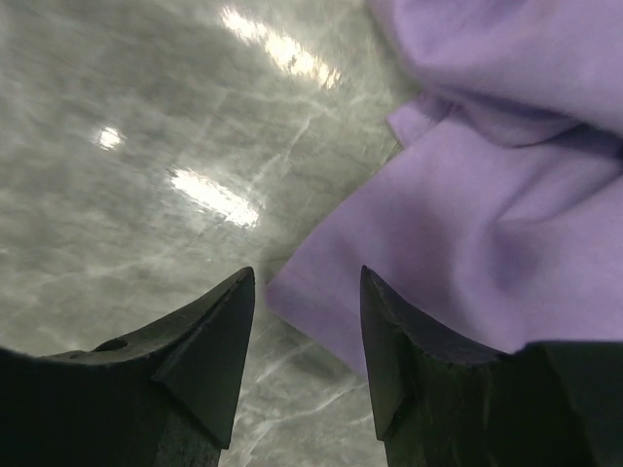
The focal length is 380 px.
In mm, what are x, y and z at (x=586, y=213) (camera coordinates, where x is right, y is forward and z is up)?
(80, 113, 5)

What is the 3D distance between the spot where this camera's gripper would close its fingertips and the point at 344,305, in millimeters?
23

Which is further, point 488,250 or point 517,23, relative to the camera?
point 488,250

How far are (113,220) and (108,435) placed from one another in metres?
0.124

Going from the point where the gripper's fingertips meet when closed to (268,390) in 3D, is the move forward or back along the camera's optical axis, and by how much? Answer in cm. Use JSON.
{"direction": "forward", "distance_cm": 2.5}

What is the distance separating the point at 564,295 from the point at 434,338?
59 millimetres

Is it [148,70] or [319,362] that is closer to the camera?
[148,70]

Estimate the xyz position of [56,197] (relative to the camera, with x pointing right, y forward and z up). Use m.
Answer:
(-0.110, 0.159, 0.015)

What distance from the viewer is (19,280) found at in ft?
0.552

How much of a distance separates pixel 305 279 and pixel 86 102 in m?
0.113

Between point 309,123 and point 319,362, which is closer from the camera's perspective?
point 309,123

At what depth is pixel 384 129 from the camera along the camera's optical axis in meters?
0.148

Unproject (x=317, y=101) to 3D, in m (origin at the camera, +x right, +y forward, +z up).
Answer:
(-0.001, 0.147, 0.050)

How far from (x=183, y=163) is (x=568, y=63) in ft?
0.431

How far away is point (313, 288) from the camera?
0.161m

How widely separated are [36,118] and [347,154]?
0.126 meters

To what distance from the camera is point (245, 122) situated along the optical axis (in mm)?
150

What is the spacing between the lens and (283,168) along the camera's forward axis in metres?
0.153

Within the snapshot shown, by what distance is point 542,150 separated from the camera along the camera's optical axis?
12.3cm

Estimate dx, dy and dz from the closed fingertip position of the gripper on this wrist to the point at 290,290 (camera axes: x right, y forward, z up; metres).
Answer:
(-0.007, 0.013, -0.006)

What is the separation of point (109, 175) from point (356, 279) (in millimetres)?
110

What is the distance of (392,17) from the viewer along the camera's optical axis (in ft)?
0.375

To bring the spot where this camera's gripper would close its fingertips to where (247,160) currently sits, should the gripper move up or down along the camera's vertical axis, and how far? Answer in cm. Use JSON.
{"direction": "up", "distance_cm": 4.7}

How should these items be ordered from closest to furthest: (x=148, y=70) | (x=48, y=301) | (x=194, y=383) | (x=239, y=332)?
1. (x=194, y=383)
2. (x=239, y=332)
3. (x=148, y=70)
4. (x=48, y=301)

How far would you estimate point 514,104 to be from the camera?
109mm

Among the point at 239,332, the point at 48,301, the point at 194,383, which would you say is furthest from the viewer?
the point at 48,301

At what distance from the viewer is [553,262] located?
11.6 cm
